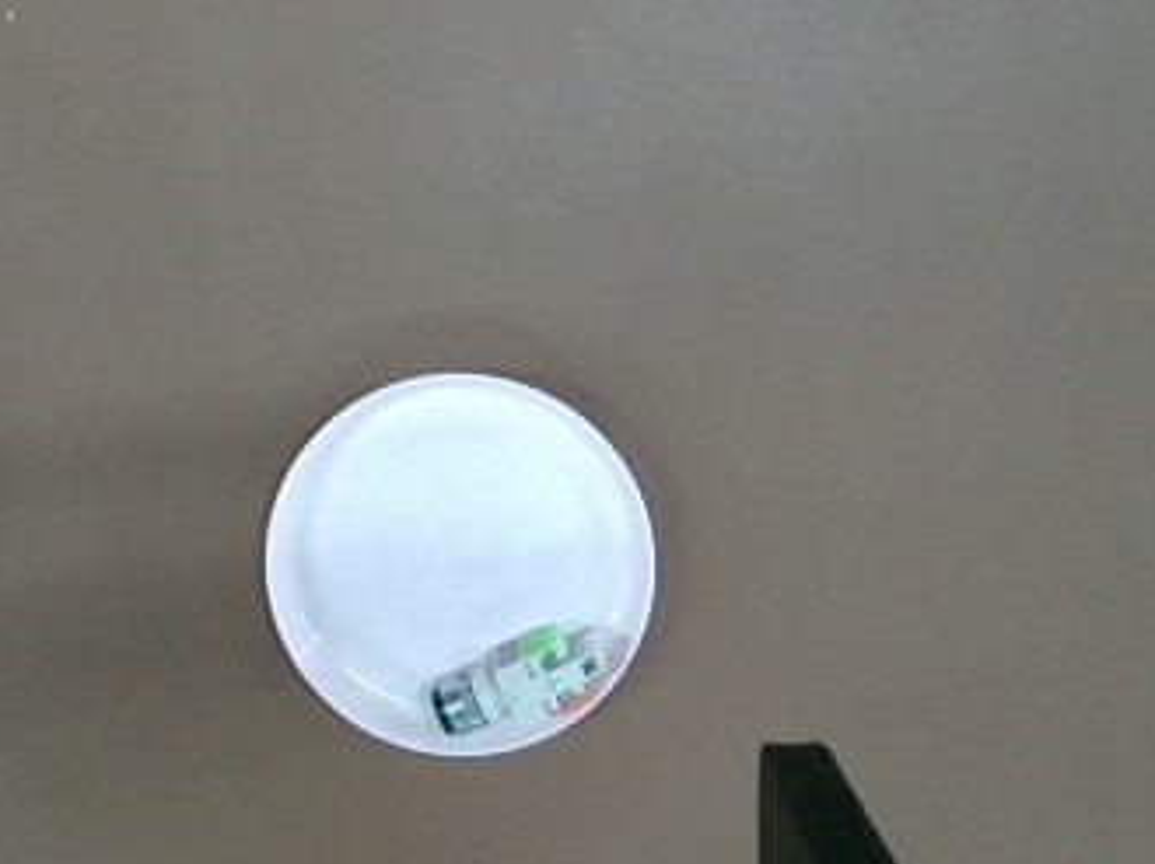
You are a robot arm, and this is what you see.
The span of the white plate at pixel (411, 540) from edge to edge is 0.185 meters.
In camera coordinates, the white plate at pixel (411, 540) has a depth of 0.651 meters.
